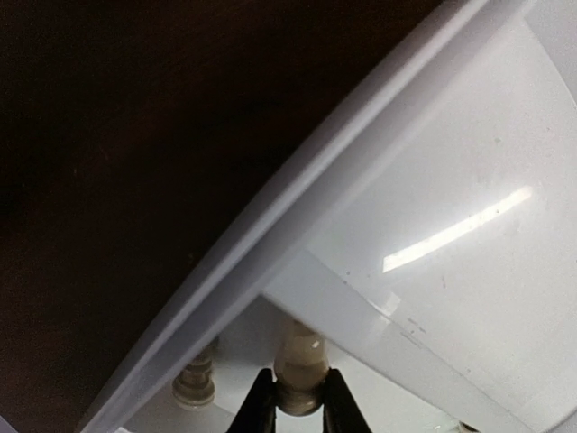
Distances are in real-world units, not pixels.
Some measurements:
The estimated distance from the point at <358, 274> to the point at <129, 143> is 7.9cm.
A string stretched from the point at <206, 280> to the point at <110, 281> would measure 7.1cm.
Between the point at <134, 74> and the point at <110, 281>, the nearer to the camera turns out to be the point at <134, 74>.
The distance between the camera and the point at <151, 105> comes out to 7.6cm.
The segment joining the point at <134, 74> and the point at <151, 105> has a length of 1.2cm.
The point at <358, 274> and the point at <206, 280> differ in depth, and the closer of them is the point at <206, 280>.
